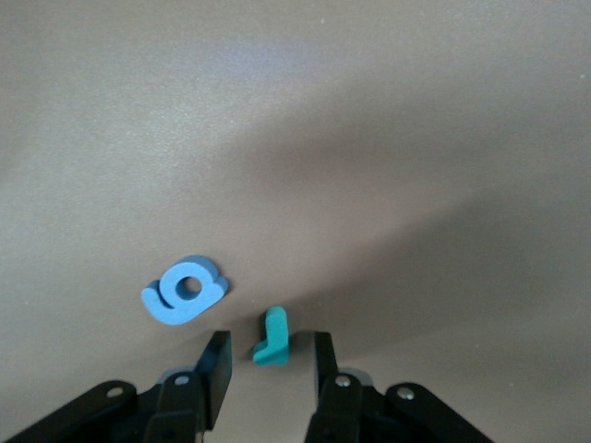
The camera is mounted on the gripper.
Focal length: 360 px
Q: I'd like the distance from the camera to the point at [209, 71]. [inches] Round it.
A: The depth of the point at [209, 71] is 6 in.
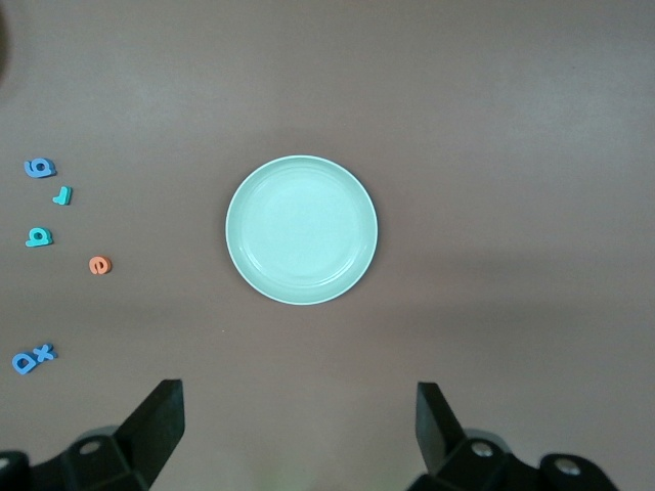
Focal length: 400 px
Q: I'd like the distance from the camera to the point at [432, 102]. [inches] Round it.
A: The depth of the point at [432, 102] is 20 in.
